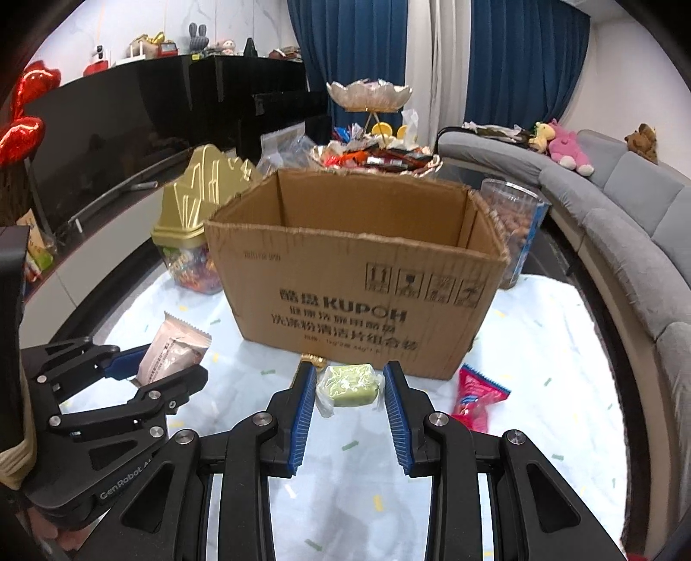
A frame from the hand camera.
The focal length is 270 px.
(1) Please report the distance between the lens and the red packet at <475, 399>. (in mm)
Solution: 203 mm
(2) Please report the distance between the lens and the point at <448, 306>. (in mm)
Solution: 182 mm
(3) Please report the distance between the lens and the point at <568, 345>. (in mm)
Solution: 270 mm
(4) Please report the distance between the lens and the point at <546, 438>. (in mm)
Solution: 187 mm
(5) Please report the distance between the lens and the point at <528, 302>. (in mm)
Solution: 333 mm
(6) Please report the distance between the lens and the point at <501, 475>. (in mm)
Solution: 54 mm
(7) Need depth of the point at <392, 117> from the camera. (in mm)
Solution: 2067 mm
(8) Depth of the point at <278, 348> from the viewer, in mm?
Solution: 281 mm
